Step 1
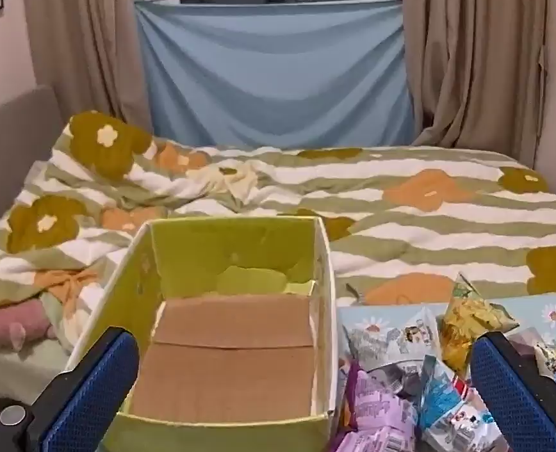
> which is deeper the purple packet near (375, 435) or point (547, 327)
Point (547, 327)
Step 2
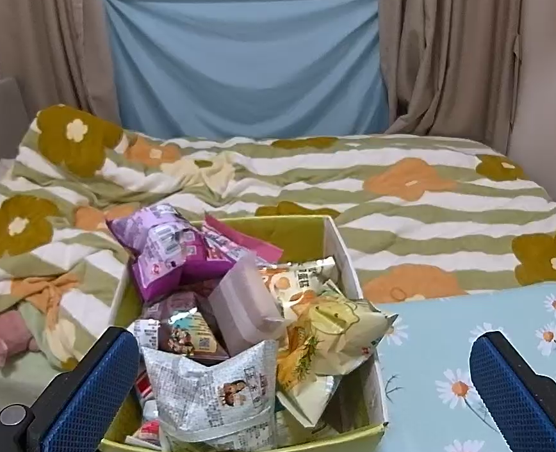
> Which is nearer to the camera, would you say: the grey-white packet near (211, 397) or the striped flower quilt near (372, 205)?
The grey-white packet
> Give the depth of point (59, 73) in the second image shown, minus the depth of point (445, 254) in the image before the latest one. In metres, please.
0.388 m
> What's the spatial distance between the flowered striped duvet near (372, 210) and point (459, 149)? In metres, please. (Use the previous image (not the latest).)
About 0.618 m
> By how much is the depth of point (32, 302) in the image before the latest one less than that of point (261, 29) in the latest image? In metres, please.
0.678 m
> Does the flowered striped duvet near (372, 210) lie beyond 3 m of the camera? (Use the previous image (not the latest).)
No
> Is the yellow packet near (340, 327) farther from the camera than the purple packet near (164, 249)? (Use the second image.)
No
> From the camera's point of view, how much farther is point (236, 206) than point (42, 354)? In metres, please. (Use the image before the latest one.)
About 0.446 m
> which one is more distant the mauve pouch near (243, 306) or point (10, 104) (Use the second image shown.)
Point (10, 104)
